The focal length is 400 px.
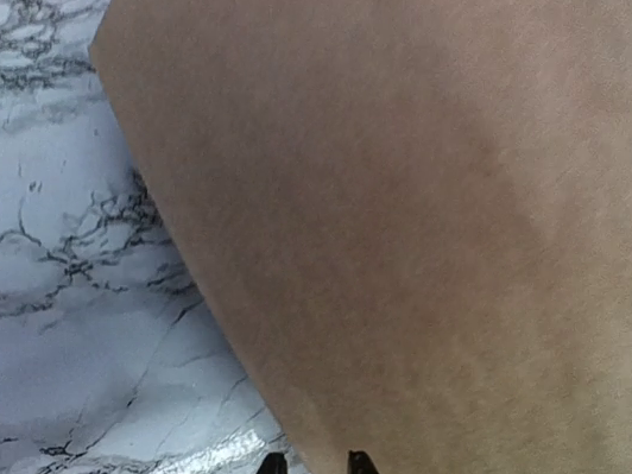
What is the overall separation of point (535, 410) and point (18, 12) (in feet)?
1.049

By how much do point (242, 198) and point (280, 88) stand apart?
38 millimetres

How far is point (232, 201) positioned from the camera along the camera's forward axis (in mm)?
126

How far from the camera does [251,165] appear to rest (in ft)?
0.377

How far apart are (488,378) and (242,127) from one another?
0.312 ft

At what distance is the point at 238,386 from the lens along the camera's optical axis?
19.4cm

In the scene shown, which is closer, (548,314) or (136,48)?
(548,314)

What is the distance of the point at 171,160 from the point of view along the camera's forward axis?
141 millimetres

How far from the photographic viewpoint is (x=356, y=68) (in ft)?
0.277

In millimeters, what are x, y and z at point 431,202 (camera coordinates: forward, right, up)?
(84, 25, 8)

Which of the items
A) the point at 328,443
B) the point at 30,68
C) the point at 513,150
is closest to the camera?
the point at 513,150

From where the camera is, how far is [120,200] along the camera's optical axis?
0.189 m

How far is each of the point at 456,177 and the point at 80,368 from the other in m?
0.182

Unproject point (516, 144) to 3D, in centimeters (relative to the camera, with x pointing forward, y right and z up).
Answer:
(6.9, 3.8, 1.8)

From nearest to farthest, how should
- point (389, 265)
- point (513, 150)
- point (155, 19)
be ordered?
point (513, 150) → point (389, 265) → point (155, 19)

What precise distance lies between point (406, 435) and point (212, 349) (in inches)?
4.51

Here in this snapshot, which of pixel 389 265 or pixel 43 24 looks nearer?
pixel 389 265

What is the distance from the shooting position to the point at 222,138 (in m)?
0.119

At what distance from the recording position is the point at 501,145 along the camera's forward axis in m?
0.071

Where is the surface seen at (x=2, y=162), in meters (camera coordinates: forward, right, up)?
(0.165, -0.164, 0.042)

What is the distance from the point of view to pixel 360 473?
0.252ft

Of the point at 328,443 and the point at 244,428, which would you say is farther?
the point at 244,428

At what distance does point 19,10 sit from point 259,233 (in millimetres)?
230
